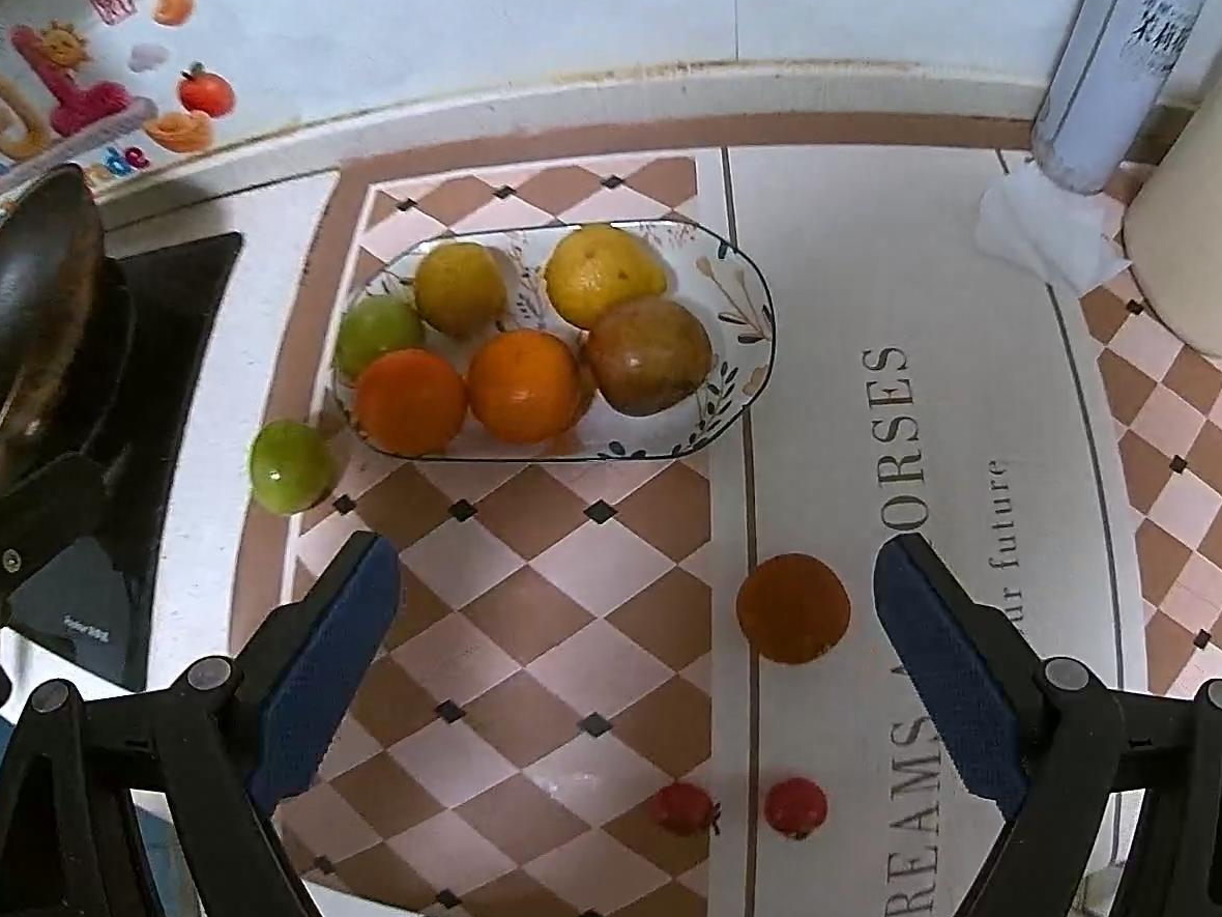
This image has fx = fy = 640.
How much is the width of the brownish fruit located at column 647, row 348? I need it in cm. Approximately 6.3 cm.
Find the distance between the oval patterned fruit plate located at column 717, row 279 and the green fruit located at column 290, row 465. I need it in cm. Approximately 29.0 cm.
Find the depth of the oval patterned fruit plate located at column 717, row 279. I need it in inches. Approximately 15.6 in.
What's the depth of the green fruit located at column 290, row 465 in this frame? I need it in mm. Approximately 348 mm.
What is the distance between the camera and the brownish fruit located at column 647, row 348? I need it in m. Approximately 0.328 m.
